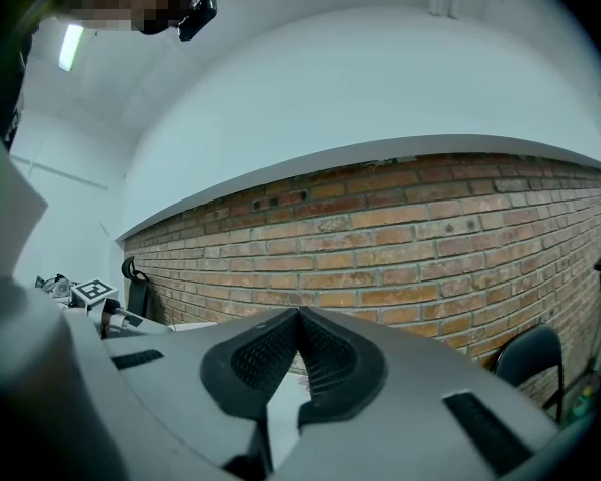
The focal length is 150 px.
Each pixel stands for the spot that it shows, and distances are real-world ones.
**Question:** How much distance lies between the spot at pixel column 224, row 168 and the spot at pixel column 184, row 191, point to point? Round it. Spell it out.
**Answer:** twenty-five centimetres

**Question:** please estimate depth for the spot at pixel column 381, row 157
Round it. Spell it out.
**Answer:** thirty-nine centimetres

**Question:** Let me know the depth of the spot at pixel column 224, row 168. Round it. Spell it out.
**Answer:** forty-seven centimetres

**Question:** From where this photo was taken, how far away is the spot at pixel column 373, row 309? Round it. Spell it out.
**Answer:** forty-one centimetres

**Question:** Can you tell me which is farther away, the spot at pixel column 213, row 225 or the spot at pixel column 425, row 254?
**Answer:** the spot at pixel column 213, row 225

**Question:** Check whether the distance from the camera to the spot at pixel column 184, row 191 exceeds 94 centimetres.
**Answer:** no

